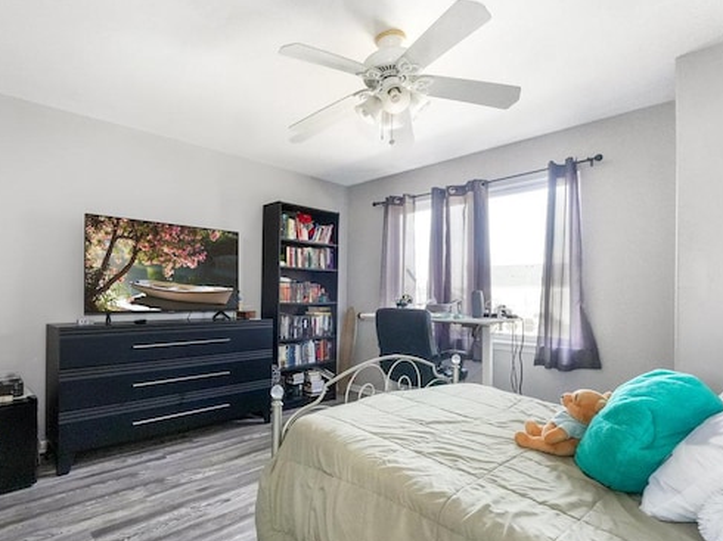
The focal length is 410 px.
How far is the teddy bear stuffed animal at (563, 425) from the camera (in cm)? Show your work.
Edge pixels: (516, 443), (610, 392)
Physical size ≈ 34.1 cm
Apparent size = √((610 - 516)² + (443 - 392)²) = 107 px
Depth = focal length × physical size / apparent size = 410 × 34.1 / 107 = 130.7 cm
